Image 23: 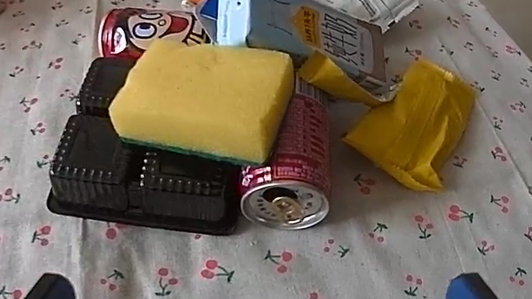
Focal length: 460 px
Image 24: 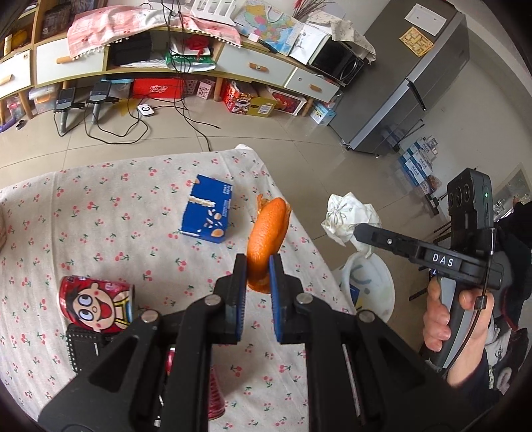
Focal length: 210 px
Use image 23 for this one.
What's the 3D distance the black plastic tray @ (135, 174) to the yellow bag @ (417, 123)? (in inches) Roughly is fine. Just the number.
7
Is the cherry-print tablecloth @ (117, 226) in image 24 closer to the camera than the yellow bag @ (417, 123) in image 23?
yep
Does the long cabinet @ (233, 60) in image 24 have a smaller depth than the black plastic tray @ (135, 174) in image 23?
nope
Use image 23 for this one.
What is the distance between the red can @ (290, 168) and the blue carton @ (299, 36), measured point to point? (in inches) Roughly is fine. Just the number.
3
